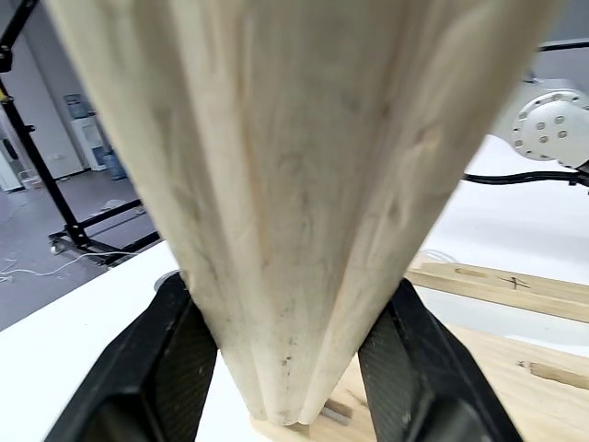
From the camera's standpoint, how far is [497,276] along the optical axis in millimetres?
297

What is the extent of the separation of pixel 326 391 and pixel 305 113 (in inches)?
3.65

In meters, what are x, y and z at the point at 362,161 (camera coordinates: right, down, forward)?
(0.010, -0.012, 0.043)

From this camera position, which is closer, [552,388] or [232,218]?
[232,218]

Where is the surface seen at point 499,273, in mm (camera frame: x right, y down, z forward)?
(222, 34, 303)

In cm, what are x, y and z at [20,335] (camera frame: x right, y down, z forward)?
(-33.5, 11.5, 33.7)

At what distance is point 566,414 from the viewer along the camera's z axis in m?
0.17

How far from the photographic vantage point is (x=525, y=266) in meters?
0.34

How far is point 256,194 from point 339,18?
0.082 feet

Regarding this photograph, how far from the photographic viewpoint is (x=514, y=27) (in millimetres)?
33

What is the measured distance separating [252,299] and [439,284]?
0.31 meters

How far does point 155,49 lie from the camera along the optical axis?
0.112 ft

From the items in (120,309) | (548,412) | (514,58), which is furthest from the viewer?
(120,309)

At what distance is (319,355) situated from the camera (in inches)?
3.00

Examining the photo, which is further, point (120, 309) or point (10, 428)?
point (120, 309)

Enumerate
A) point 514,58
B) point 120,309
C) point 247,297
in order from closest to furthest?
point 514,58 → point 247,297 → point 120,309

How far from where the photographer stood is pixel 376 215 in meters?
0.05

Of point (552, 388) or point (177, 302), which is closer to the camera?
point (177, 302)

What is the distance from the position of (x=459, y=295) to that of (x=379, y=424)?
0.962 ft

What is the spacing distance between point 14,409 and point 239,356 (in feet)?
1.05

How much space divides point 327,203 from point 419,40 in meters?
0.02

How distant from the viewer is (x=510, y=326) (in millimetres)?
267

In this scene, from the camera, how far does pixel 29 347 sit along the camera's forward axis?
31.8 cm
